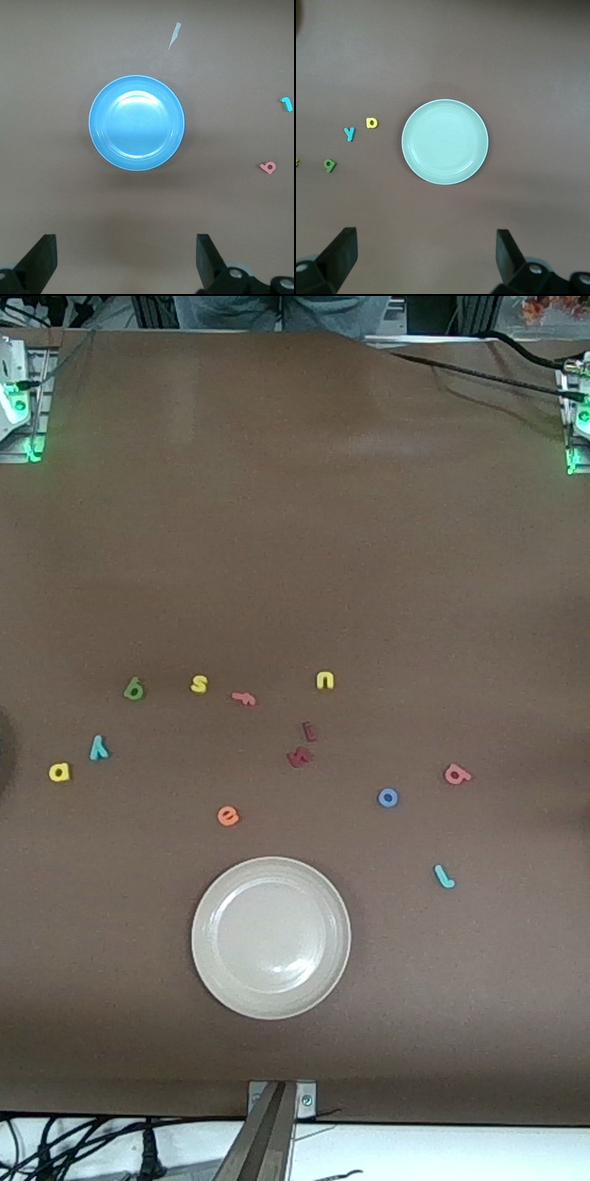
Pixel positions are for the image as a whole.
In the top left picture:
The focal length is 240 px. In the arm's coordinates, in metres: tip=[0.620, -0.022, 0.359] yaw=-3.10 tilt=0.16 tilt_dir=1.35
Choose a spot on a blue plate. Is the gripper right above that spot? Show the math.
Blue plate: at (137, 122)
Spot straight below the gripper: (143, 138)
Gap right in the picture ≈ -0.013 m
Gap up in the picture ≈ 0.034 m
Picture right, in the arm's axes = (cos(yaw), sin(yaw)) = (cos(-3.10), sin(-3.10)) = (-0.999, -0.042)
Picture up, in the arm's axes = (-sin(yaw), cos(yaw)) = (0.042, -0.999)
Move = gap right × picture right + gap up × picture up = -0.013 × (-0.999, -0.042) + 0.034 × (0.042, -0.999) = (0.014, -0.033) m
New position = tip + move = (0.620, -0.022) + (0.014, -0.033) = (0.634, -0.055) m
Length of the move = √(0.014² + (-0.033)²) = 0.036 m
Lined up (within 0.02 m)? 0.036 ≥ 0.02, so no
